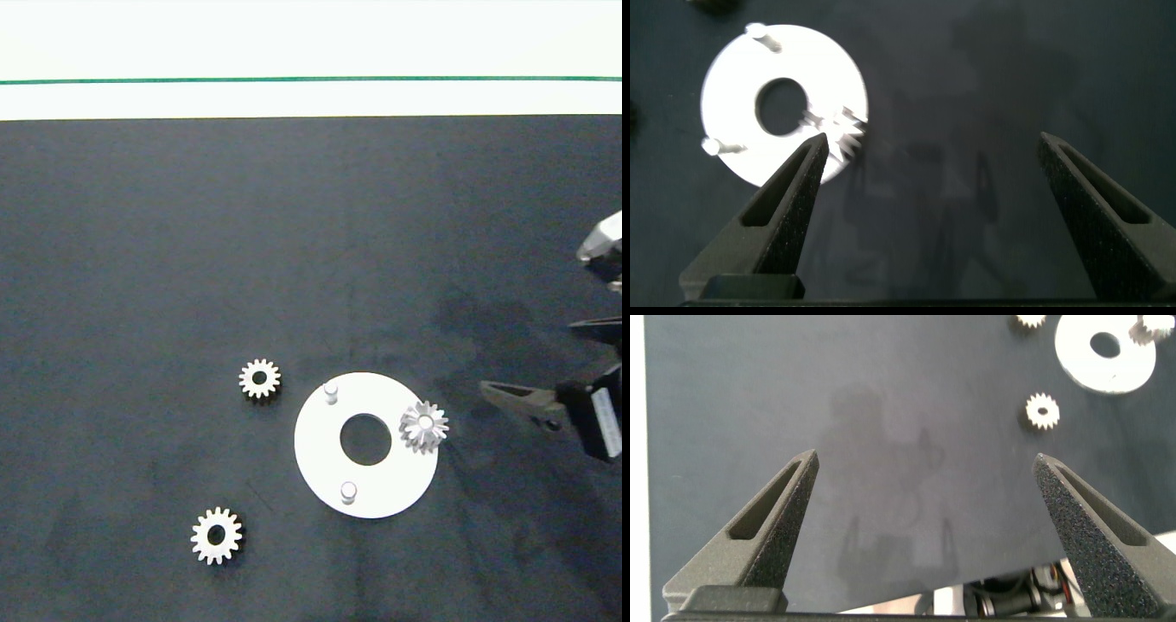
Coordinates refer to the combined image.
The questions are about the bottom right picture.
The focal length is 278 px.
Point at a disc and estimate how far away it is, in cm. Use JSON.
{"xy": [1125, 366], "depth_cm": 37.8}
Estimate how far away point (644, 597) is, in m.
0.297
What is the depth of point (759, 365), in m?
0.357
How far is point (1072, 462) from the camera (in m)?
0.356
